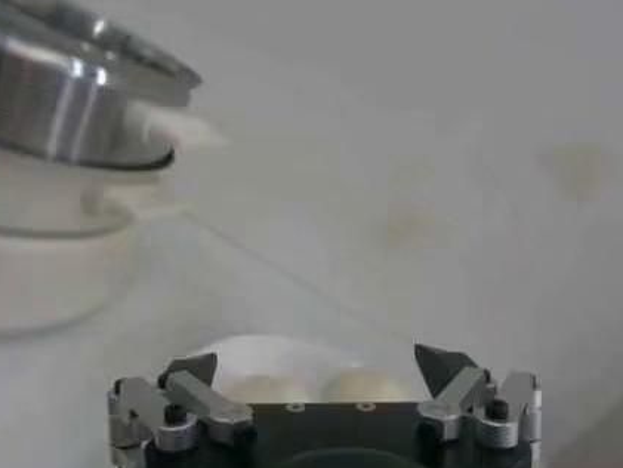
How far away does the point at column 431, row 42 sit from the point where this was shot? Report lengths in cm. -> Roughly 64.4cm from the viewpoint.
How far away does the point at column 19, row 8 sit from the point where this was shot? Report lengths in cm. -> Roughly 47.7cm from the viewpoint.
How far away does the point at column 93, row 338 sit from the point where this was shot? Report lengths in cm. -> Roughly 40.4cm from the viewpoint.
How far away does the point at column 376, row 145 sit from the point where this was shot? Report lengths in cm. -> Roughly 68.0cm from the viewpoint.
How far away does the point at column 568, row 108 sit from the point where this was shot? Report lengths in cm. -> Roughly 62.7cm from the viewpoint.
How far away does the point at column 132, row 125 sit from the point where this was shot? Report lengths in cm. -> Roughly 32.8cm from the viewpoint.
